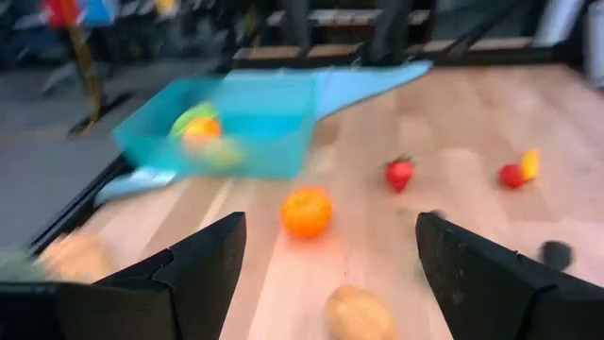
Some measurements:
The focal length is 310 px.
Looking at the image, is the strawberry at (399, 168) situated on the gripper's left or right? right
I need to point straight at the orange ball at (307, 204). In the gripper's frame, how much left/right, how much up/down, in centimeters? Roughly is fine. 1 cm to the left, 7 cm down
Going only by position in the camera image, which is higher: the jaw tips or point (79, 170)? point (79, 170)
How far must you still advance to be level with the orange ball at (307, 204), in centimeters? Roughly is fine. 17 cm
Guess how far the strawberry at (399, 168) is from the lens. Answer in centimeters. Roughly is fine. 35 cm
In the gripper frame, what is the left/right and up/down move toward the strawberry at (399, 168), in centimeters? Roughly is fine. 10 cm to the right, 6 cm down
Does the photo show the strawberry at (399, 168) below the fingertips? no
